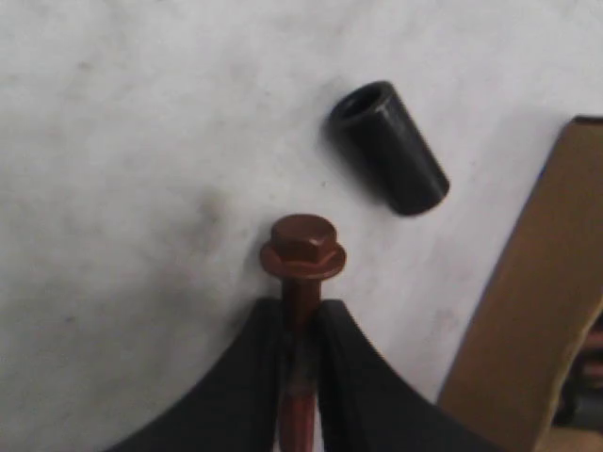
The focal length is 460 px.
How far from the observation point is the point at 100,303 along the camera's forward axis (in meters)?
0.107

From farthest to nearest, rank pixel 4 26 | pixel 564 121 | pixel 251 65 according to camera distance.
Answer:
pixel 564 121 → pixel 251 65 → pixel 4 26

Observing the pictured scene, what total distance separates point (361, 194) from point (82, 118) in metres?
0.072

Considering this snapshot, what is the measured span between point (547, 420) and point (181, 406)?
0.104 m

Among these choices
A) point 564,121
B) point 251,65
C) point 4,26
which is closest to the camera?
point 4,26

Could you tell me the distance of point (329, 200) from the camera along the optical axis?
126 mm

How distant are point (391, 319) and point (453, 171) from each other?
0.050m

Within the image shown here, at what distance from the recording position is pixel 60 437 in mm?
112

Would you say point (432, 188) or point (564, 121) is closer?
point (432, 188)

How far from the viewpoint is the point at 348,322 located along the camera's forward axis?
10.2 cm

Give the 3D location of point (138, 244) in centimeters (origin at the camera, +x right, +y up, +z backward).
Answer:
(-3.8, -0.9, -10.7)

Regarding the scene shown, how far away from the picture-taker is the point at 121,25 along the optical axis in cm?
9.4

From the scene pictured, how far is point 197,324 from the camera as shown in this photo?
0.390 ft

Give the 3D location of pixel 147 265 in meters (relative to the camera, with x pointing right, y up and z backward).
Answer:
(-0.037, -0.014, -0.110)

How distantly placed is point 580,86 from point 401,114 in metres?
0.089

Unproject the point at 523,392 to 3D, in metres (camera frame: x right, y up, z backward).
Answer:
(0.063, -0.053, -0.132)

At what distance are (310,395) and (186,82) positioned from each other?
8.3 centimetres

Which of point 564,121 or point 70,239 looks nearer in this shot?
point 70,239

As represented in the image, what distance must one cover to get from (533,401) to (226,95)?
0.381 ft

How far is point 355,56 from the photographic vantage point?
0.118 meters

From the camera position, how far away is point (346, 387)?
0.078m

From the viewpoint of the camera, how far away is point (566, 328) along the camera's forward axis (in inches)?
5.02
